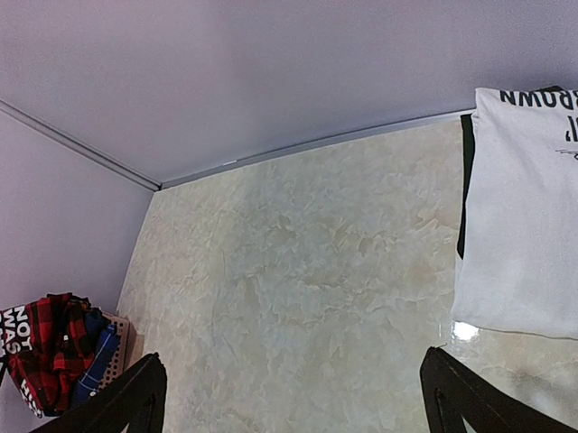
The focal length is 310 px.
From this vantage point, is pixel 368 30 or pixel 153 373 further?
pixel 368 30

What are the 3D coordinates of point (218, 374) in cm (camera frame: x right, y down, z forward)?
(-10.0, 22.0, 37.9)

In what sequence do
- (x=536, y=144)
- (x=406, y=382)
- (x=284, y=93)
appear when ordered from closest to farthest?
(x=536, y=144)
(x=406, y=382)
(x=284, y=93)

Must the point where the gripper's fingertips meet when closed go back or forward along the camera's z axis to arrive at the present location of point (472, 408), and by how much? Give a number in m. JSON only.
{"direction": "back", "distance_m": 0.033}

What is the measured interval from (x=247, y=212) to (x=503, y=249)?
14.51 inches

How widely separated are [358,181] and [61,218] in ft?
2.577

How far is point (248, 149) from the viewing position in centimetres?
53.9

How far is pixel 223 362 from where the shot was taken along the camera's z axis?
38.3 cm

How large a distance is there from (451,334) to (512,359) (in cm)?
5.8

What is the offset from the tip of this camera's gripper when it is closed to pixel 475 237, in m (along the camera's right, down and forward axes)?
(0.138, -0.036, 0.110)

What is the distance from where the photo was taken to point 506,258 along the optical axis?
0.595 feet

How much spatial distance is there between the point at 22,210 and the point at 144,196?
38.5 centimetres

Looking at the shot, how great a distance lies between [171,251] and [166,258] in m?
0.020

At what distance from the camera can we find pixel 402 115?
34.6cm

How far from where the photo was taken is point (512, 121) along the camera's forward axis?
20.5cm

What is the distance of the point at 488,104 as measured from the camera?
0.725 ft

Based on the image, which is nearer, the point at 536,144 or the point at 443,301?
the point at 536,144

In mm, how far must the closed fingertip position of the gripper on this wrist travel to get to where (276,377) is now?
259

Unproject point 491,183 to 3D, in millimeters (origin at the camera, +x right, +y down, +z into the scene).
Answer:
(153, -24, 199)

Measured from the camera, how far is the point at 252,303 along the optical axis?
0.390 m

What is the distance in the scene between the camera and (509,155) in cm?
19.4

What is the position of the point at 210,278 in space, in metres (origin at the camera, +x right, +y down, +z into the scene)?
(-0.128, 0.101, 0.477)

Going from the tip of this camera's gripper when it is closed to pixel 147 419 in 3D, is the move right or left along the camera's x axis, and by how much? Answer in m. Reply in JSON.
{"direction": "left", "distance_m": 0.047}

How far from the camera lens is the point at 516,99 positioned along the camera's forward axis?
0.213 metres

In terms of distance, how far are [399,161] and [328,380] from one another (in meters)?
0.243

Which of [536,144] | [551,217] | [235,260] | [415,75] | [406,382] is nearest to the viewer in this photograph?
[551,217]

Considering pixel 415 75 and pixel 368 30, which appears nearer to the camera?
pixel 368 30
